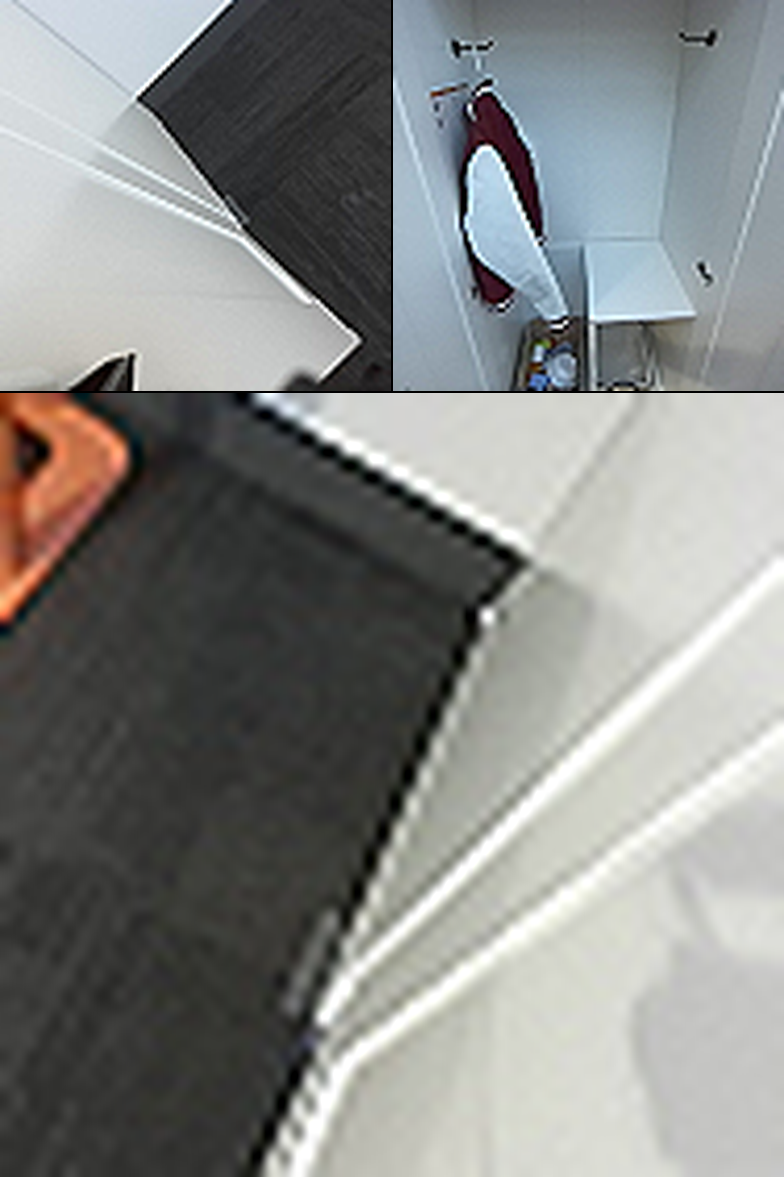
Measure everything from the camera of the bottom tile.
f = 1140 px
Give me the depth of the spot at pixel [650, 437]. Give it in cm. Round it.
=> Roughly 85 cm.
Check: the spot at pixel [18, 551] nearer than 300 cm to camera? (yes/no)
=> Yes
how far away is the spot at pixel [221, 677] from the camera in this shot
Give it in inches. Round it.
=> Somewhere near 44 in.
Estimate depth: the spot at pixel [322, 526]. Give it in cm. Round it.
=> Approximately 126 cm.
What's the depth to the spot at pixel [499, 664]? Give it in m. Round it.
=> It's 1.02 m away.
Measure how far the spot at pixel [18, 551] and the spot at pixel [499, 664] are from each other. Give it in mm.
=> Around 444 mm.
